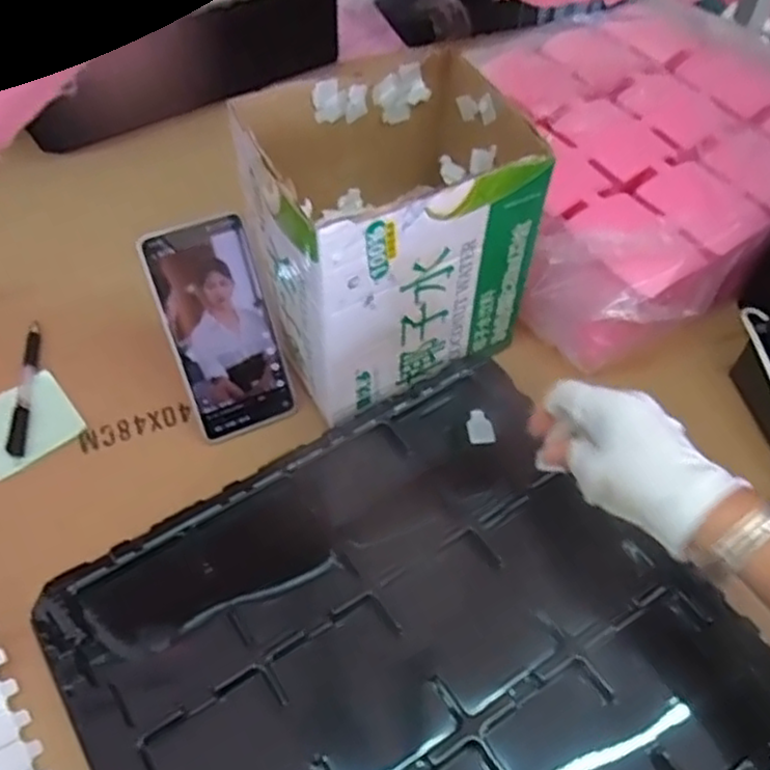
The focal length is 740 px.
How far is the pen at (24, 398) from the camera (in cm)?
60.7
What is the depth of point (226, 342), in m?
0.557
